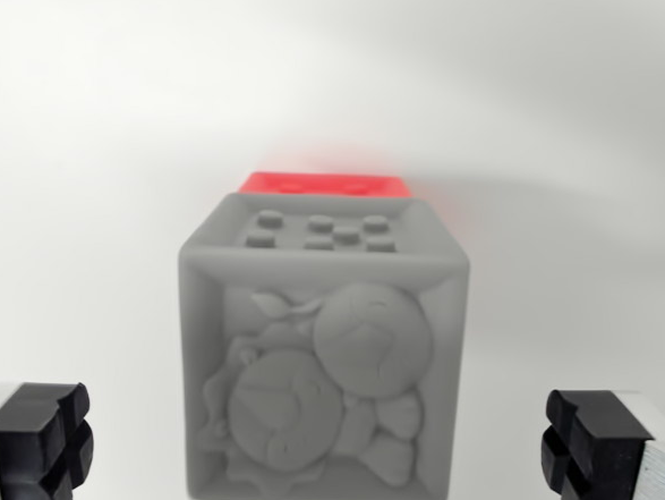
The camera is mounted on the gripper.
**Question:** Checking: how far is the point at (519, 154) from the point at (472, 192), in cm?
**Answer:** ~2.0 centimetres.

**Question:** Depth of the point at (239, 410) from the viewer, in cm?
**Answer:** ~11.6 centimetres.

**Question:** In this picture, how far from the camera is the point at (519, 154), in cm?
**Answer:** ~20.4 centimetres.

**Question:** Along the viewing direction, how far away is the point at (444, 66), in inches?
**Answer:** ~7.7 inches.

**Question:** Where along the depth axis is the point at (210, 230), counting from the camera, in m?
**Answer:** ~0.119 metres.

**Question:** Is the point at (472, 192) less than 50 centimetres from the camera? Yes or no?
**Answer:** Yes.

